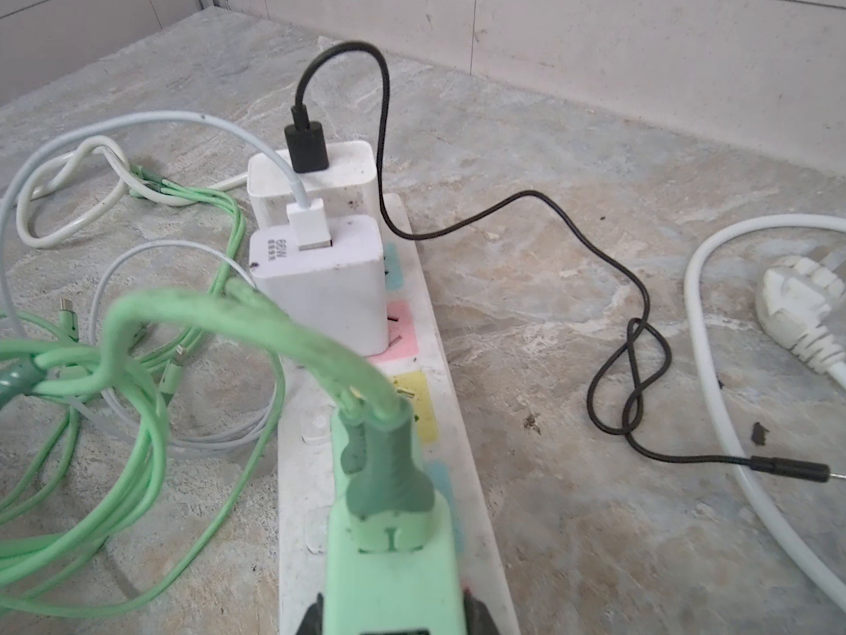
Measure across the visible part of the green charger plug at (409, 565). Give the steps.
True size ≈ 2.4 cm
Endpoints: (326, 569), (457, 564)
Size in pixels = √((457 - 326)² + (569 - 564)²) = 131 px
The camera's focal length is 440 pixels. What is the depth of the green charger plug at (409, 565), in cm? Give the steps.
Depth = focal length × true size / size in pixels = 440 × 2.4 / 131 = 8.1 cm
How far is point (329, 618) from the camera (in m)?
0.079
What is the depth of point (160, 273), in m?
0.294
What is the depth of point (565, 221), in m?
0.293
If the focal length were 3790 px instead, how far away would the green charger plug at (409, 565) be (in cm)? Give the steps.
Depth = focal length × true size / size in pixels = 3790 × 2.4 / 131 = 69.4 cm
